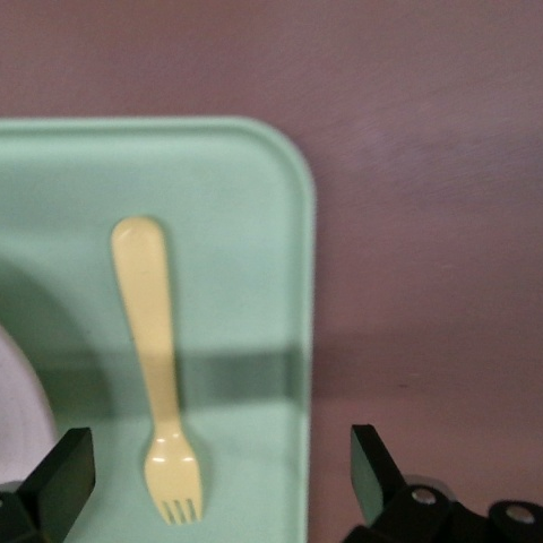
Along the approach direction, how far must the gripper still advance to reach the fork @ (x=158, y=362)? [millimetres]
~40 mm

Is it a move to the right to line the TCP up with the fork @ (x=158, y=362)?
nope

